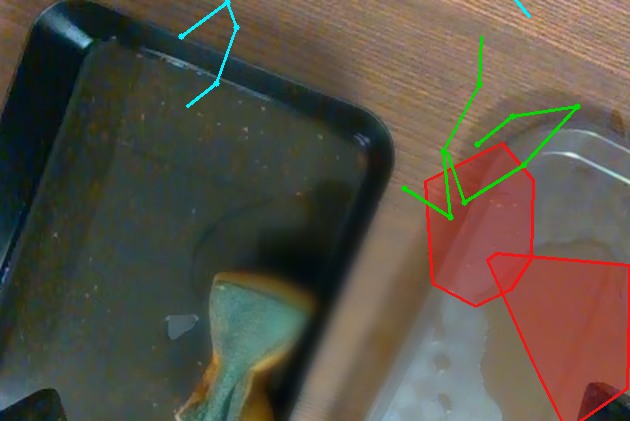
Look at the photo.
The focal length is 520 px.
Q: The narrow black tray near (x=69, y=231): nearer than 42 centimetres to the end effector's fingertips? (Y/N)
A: Y
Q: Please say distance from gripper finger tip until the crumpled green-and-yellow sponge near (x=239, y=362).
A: 18 centimetres
